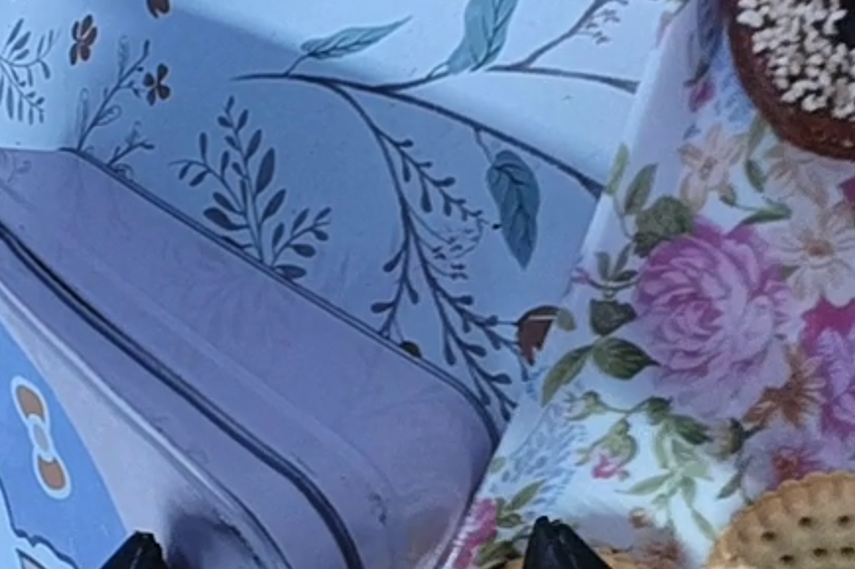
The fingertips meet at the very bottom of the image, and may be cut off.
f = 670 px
Prompt: Shift needed to aim at the round tan cookie at (826,568), excluding any forward motion?
Response: 3.2 inches to the right, 0.1 inches down

